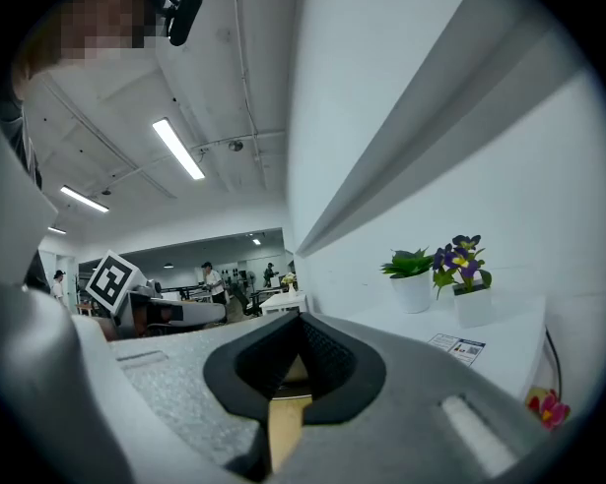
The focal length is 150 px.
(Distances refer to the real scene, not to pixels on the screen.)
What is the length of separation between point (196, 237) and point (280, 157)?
2557 mm

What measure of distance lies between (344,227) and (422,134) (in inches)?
28.62

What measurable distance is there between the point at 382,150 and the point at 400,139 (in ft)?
0.217

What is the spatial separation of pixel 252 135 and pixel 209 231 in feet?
7.597

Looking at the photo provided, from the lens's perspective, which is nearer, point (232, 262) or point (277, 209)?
point (277, 209)

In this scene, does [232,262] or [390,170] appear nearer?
[390,170]

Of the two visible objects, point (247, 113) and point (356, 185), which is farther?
point (247, 113)

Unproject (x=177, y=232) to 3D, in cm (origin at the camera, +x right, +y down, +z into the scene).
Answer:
(-303.4, -22.3, 299.1)

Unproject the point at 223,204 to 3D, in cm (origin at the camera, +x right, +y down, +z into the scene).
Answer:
(-185.5, -88.2, 317.0)

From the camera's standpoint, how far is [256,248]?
4.270 metres

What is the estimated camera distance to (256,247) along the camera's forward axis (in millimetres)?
4277

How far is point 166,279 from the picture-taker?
3853mm

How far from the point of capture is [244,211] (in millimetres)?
3192

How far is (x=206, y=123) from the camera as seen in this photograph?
4.705ft

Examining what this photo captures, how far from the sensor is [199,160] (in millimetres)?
1999

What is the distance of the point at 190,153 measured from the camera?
5.319 ft

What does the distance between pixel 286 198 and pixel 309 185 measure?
2088 millimetres

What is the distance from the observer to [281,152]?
2.284 m

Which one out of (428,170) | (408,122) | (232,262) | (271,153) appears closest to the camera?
(408,122)

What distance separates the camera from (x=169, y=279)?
12.679ft

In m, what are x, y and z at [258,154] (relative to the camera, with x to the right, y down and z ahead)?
(-0.715, -1.407, 2.149)

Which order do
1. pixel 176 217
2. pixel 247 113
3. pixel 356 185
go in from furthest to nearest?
1. pixel 176 217
2. pixel 247 113
3. pixel 356 185

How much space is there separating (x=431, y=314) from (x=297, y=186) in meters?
1.662
